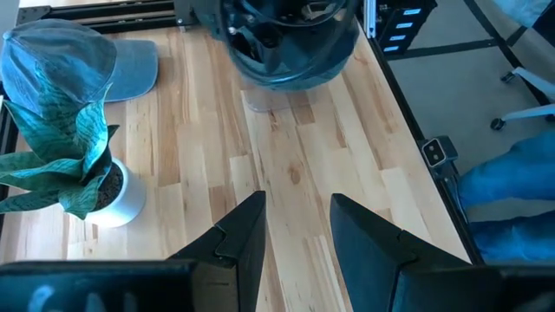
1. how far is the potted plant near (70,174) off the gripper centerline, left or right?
Left 26 cm
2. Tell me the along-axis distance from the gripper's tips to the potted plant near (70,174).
21 cm
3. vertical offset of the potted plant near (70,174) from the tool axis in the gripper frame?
Down 8 cm
